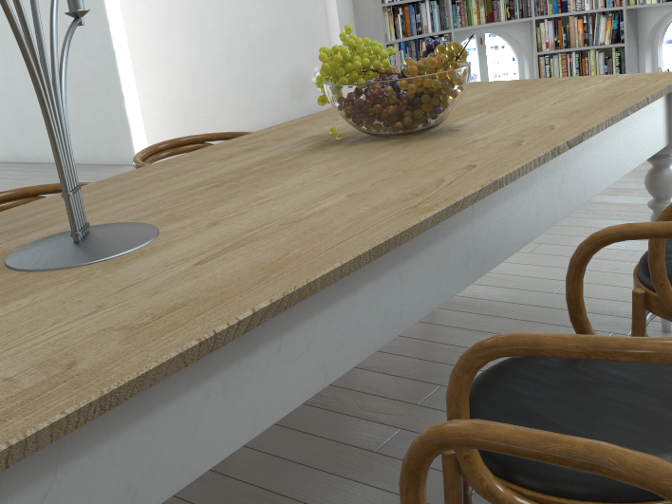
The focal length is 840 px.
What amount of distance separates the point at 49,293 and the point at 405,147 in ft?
3.14

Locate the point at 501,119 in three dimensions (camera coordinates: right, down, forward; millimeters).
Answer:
(414, -333, 2110)

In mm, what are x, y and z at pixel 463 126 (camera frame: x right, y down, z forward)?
(315, -310, 2081)

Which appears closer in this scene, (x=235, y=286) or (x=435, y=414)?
(x=235, y=286)

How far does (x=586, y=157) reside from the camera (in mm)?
1950

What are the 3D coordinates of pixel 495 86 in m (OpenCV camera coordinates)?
(0.51, -0.53, 2.69)

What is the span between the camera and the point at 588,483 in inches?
46.0

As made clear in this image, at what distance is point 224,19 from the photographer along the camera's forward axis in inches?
292

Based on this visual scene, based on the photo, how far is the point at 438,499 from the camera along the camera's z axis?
198cm

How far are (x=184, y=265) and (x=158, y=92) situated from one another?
592 cm

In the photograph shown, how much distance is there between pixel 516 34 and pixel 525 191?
327 inches

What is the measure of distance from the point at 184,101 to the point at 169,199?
5.61 m

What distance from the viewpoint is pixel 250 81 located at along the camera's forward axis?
7734 mm

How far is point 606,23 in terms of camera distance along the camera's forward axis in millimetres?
8954

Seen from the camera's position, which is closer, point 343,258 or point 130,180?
point 343,258

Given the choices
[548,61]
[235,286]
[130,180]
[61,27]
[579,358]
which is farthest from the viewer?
[548,61]

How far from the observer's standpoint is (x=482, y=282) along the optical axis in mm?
3297

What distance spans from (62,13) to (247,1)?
1652 millimetres

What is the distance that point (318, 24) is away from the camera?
844cm

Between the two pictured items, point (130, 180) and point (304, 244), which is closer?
point (304, 244)

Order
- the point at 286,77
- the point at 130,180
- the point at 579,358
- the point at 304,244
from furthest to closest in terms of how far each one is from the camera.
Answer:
1. the point at 286,77
2. the point at 130,180
3. the point at 304,244
4. the point at 579,358

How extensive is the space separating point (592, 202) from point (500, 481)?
10.3 ft

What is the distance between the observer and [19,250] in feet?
4.83
